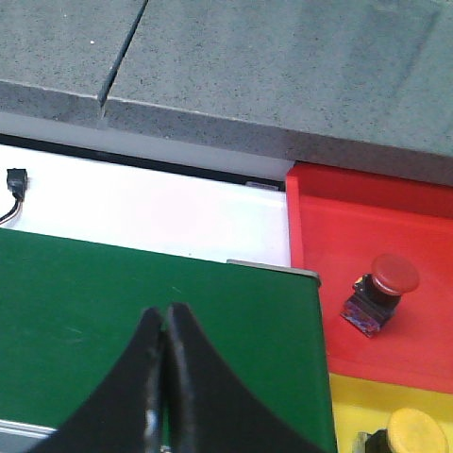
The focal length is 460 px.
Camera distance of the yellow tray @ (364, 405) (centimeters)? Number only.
38.0
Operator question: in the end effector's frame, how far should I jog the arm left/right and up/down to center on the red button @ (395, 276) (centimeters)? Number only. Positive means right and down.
(18.5, 10.9)
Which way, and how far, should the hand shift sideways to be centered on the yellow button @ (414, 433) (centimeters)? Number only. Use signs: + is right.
15.6
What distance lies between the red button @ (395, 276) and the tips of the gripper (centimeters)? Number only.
32.6
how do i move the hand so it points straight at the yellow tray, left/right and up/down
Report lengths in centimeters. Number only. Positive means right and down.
(15.9, 20.7)
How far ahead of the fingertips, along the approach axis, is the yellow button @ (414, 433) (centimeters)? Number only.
13.4
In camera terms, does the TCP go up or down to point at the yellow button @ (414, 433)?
down
